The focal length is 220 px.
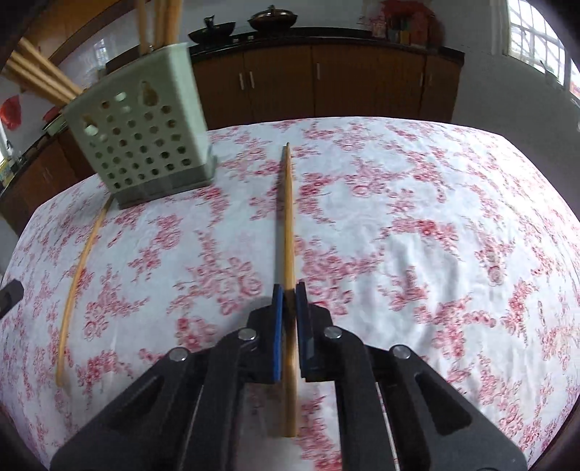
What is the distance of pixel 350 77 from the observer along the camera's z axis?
103.8 centimetres

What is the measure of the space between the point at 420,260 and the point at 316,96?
1308 millimetres

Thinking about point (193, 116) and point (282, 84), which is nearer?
point (193, 116)

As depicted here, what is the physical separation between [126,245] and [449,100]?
1955mm

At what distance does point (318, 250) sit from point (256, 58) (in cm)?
124.0

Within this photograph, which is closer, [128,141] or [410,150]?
[128,141]

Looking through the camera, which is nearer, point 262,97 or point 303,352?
point 303,352

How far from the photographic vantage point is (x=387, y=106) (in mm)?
1193

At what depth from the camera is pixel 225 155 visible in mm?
242

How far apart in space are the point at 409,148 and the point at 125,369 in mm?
354

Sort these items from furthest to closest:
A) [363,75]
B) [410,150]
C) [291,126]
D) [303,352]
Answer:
[363,75], [291,126], [410,150], [303,352]

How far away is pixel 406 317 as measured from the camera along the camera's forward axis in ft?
0.368

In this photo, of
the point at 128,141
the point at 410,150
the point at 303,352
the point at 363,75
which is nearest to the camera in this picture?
the point at 303,352

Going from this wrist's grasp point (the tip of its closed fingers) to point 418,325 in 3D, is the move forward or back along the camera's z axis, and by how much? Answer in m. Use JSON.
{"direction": "back", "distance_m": 0.021}

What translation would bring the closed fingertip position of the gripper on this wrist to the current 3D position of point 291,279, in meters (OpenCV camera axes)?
(0.000, -0.010, 0.003)

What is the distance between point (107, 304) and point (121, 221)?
101 mm

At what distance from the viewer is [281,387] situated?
0.314ft

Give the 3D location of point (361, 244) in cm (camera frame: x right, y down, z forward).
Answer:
(5.0, 0.5, 14.9)

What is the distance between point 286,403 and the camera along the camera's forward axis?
3.47 inches

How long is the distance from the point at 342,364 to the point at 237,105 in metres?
1.356

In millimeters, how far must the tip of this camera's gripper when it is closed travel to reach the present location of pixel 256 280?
25

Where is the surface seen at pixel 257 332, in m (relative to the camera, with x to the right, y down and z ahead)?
(-0.012, 0.037, 0.081)

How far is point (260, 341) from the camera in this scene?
0.079 meters

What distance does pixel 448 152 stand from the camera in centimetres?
23.4

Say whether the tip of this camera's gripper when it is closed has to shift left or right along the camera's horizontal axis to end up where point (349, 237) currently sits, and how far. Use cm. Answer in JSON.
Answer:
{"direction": "right", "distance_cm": 4.1}

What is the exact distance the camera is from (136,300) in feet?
0.427

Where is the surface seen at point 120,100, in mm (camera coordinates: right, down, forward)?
(-138, -111, 116)
